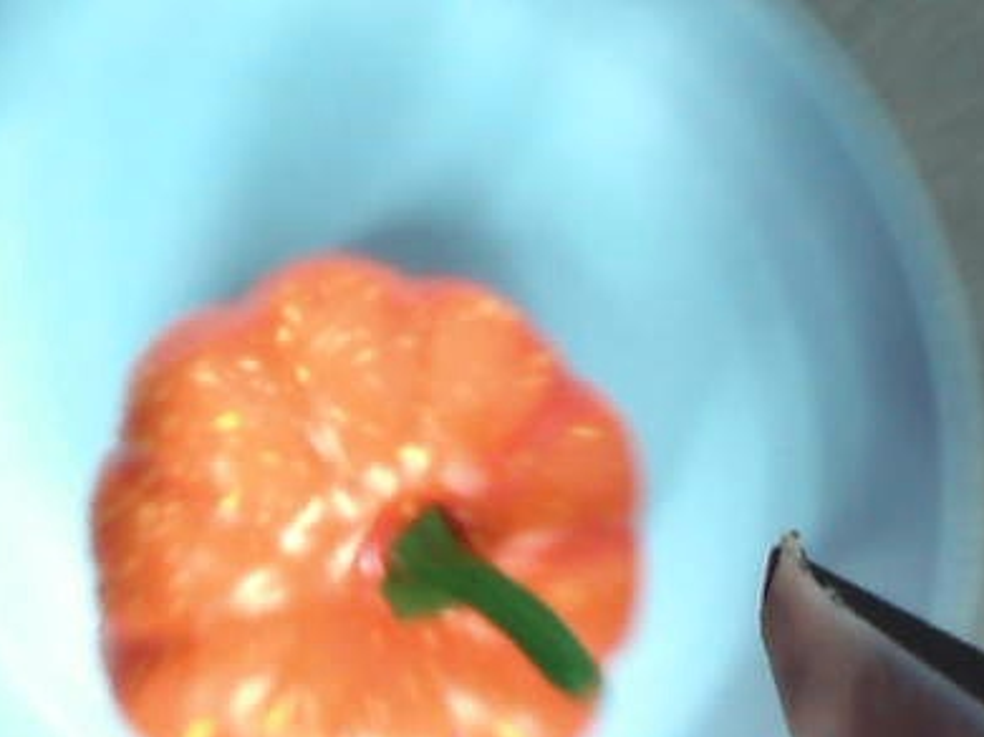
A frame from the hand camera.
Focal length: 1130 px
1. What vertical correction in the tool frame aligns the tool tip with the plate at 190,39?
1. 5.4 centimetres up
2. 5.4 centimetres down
1.
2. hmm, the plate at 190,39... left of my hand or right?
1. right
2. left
2.
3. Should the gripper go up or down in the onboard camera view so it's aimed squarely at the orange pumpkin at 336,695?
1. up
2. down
2.
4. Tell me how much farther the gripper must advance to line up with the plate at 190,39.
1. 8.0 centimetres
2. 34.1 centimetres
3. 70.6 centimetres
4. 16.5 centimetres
1.
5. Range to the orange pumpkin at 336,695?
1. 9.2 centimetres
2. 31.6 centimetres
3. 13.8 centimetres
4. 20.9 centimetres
3.
